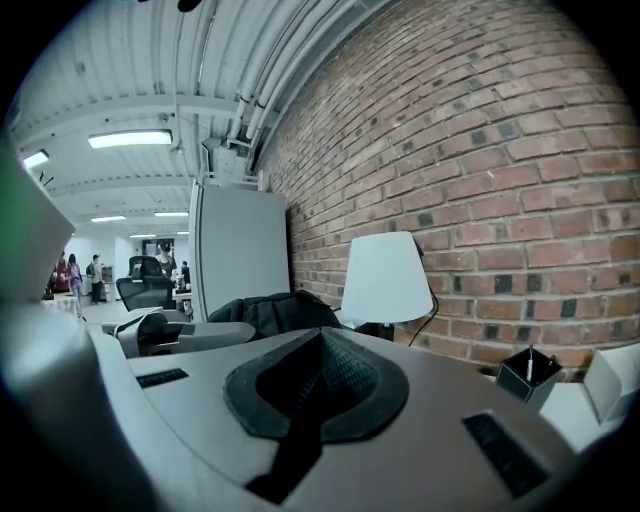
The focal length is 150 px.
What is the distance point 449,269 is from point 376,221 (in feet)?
0.892

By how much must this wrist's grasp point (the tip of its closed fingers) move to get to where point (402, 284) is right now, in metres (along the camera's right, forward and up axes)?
(0.160, 0.157, -0.004)

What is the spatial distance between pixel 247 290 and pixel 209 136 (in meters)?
2.379

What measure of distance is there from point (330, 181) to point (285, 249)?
0.497 meters

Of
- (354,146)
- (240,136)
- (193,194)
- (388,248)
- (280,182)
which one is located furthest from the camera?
(240,136)

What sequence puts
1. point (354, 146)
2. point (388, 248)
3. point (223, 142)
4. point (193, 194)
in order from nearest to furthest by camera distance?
point (388, 248) → point (354, 146) → point (193, 194) → point (223, 142)

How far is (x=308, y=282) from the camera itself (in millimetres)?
889

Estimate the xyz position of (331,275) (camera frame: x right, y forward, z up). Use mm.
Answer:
(48, 711, -100)

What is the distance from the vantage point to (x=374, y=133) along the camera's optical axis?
1.493 ft

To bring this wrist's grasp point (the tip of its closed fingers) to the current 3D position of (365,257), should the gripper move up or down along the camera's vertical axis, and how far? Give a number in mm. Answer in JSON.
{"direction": "up", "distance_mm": 47}

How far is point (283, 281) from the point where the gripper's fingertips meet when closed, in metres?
0.860

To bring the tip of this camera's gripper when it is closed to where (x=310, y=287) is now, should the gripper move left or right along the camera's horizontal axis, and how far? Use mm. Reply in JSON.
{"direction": "left", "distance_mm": 57}

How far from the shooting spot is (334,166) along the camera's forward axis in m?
0.647

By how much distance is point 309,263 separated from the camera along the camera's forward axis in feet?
2.842

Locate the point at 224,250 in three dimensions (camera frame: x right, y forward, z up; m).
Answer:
(-0.516, 0.723, 0.022)

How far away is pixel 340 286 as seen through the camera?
26.00 inches

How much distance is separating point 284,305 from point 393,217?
1.369ft

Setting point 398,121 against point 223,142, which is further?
point 223,142

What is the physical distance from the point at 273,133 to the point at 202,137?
122.1cm

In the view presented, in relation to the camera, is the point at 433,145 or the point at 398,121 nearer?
the point at 433,145

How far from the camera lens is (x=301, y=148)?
895mm

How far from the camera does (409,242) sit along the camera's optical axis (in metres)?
0.288

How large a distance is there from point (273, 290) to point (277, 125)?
1.700 metres

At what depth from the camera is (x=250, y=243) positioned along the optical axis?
813 mm

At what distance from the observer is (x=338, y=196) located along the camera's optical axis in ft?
2.103

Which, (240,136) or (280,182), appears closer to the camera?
(280,182)

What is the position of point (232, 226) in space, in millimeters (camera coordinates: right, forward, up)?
(-488, 753, 154)
